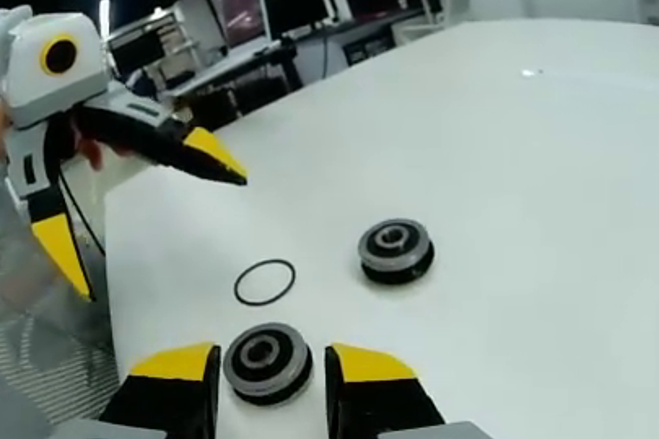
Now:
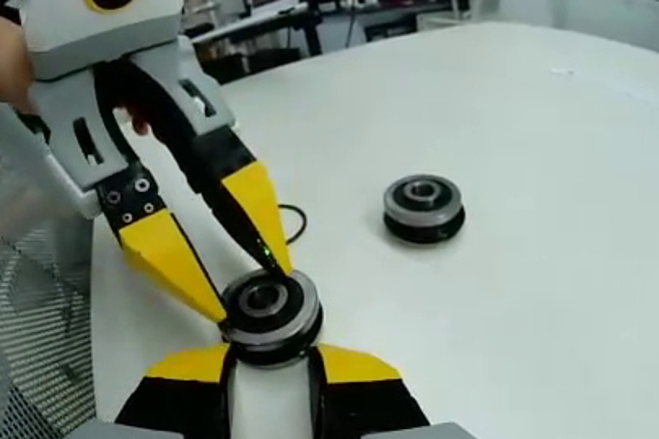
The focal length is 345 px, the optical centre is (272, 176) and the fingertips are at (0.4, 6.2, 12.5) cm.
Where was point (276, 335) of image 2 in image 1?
[273, 381]
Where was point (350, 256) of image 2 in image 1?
[335, 302]
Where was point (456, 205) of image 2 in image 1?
[424, 244]
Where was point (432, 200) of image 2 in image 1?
[401, 245]
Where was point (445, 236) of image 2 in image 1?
[418, 273]
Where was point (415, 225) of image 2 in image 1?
[389, 270]
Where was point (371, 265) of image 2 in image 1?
[354, 309]
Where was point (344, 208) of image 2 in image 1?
[327, 256]
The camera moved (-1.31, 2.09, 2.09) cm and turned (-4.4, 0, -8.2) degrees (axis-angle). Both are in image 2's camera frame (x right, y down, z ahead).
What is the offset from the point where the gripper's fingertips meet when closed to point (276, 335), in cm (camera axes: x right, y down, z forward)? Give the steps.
Match in image 1: (273, 381)
Lens distortion: too large to triangulate
Estimated depth ≈ 11.2 cm
Right of the camera ≈ 0.1 cm
Down from the camera ≈ 5.6 cm
Offset = (right, down, depth) - fingertips = (0.1, 5.6, 11.2) - (0.4, 6.2, 12.5) = (-0.3, -0.6, -1.3) cm
Between the fingers? yes
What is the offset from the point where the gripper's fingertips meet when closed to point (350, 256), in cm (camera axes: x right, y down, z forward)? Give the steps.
Match in image 1: (335, 302)
Lens distortion: small
With the camera's turn undone = (335, 302) rotated by (4.4, 0, 8.2) degrees = (317, 280)
Disparity in x = 317 - 350 = -33 px
Pixels from centre = 317 - 272 = 45 px
Depth = (focal length · move right - pixels from centre · move ahead) / disparity = (345 · (-1.31) - 45 · 2.09) / (-33) = (-451.95 - 94.05) / (-33) = -546 / (-33) = 16.5 cm
Right of the camera ≈ 3.9 cm
Down from the camera ≈ 4.0 cm
Offset = (right, down, depth) - fingertips = (3.9, 4.0, 16.5) - (0.4, 6.2, 12.5) = (3.5, -2.2, 4.0) cm
Between the fingers? no
